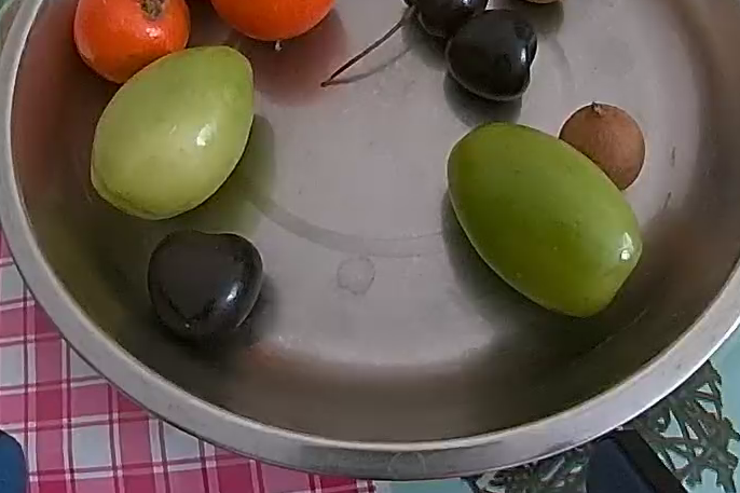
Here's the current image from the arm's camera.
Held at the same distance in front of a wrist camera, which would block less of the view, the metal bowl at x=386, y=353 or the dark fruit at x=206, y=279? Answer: the dark fruit
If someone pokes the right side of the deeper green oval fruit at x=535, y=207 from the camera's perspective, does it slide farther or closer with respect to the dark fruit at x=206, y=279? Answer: closer
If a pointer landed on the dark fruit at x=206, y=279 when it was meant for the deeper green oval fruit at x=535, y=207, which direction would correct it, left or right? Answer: right
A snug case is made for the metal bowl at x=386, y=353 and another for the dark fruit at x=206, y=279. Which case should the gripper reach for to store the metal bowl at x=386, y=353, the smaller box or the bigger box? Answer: the bigger box
